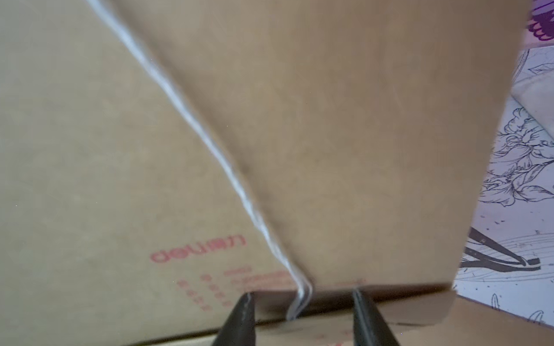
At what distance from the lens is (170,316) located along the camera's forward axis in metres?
0.105

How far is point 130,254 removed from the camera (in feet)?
0.269

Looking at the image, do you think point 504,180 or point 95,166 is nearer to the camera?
point 95,166

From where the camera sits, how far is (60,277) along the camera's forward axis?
0.088 m

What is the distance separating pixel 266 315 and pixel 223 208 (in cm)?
5.2

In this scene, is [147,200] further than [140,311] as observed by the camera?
No

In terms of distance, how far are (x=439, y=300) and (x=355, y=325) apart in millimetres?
37

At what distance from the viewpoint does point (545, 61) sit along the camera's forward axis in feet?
1.067

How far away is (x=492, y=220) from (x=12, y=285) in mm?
336

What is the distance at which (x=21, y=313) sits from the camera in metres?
0.100

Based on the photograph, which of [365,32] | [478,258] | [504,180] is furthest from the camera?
[504,180]

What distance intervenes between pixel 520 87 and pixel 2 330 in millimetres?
455

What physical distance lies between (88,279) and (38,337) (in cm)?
4.3

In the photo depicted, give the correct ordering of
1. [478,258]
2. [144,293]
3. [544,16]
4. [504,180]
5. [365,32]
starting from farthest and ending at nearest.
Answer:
[544,16] → [504,180] → [478,258] → [144,293] → [365,32]

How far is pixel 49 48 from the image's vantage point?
4.8 centimetres

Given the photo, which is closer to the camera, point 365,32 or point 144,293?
point 365,32

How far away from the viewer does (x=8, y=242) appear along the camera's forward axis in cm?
7.8

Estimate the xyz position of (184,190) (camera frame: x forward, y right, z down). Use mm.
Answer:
(68, -20, 3)

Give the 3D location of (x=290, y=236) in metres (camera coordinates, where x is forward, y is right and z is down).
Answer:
(0.079, 0.004, 0.015)

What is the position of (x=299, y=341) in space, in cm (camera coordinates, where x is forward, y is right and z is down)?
(12.2, 1.0, 6.1)

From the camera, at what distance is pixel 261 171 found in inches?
2.55

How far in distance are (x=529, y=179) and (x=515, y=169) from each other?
0.60 inches

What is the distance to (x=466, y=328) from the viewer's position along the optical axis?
242 millimetres
